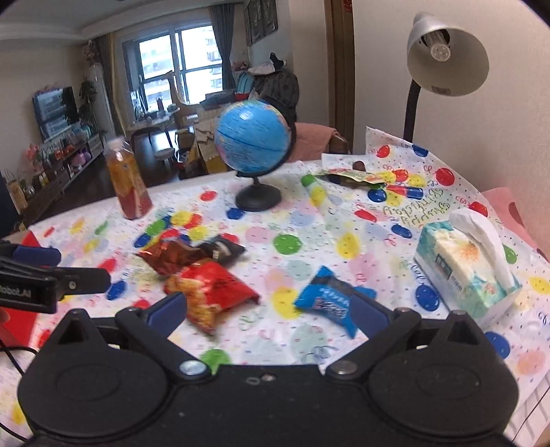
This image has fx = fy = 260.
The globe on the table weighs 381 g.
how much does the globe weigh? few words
381 g
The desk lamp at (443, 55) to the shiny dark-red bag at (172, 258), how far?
20.4 inches
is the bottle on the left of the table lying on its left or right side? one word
Upright
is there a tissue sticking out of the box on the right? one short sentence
Yes, a white tissue is sticking out of the top.
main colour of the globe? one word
Blue
